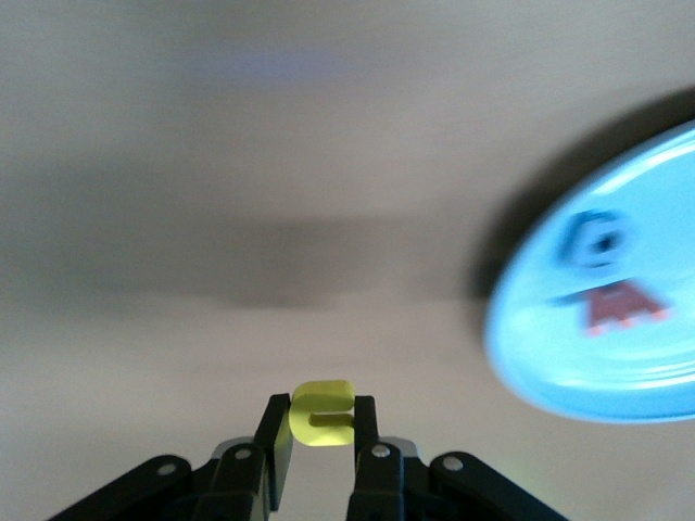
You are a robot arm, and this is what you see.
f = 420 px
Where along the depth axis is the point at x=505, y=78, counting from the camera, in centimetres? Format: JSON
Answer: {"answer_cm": 15.4}
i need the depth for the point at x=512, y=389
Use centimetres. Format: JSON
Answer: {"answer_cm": 27.8}
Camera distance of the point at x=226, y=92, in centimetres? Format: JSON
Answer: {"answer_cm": 15.9}
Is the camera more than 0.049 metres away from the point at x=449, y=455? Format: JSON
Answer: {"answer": true}
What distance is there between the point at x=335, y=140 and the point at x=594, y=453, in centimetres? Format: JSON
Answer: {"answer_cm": 32.6}
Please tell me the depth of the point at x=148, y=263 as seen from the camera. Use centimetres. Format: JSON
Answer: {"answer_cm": 21.4}
